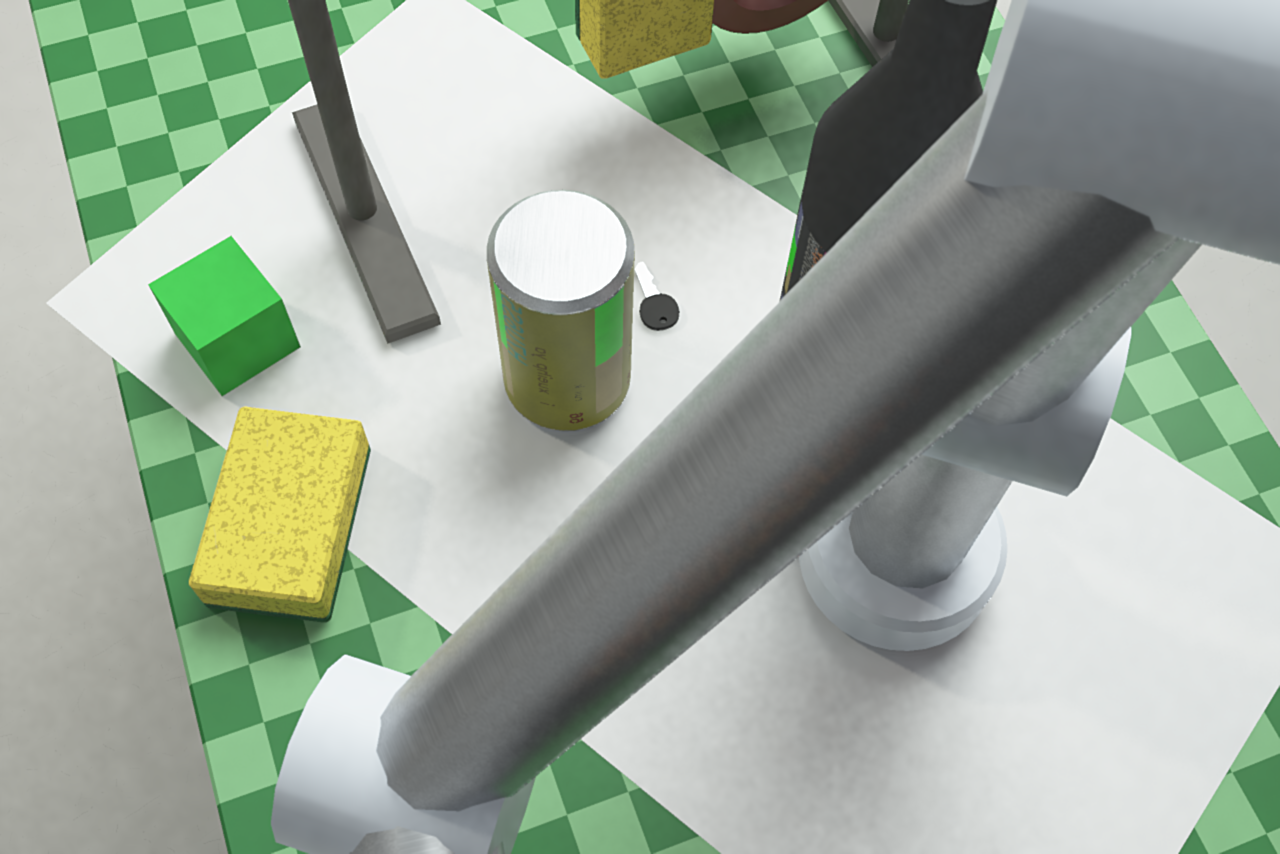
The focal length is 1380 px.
[request] Estimate depth: the sponge seen at x=282, y=515. Use meters. Answer in JSON.
[reply] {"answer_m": 0.649}
[request] Estimate depth: the cube seen at x=226, y=315. Use meters. Answer in JSON.
[reply] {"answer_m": 0.677}
[request] Estimate depth: the key seen at x=655, y=303. Use meters. Answer in JSON.
[reply] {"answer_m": 0.738}
[request] Estimate depth: the can seen at x=563, y=307. Use meters. Answer in JSON.
[reply] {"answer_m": 0.599}
[request] Estimate depth: the spot at x=564, y=8. Use meters. Answer in JSON.
[reply] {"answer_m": 0.835}
[request] Estimate depth: the spot at x=1068, y=387. Use meters. Answer in JSON.
[reply] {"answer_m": 0.447}
[request] Camera-to-spot at x=1113, y=443 range, in meters? Answer in JSON.
[reply] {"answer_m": 0.710}
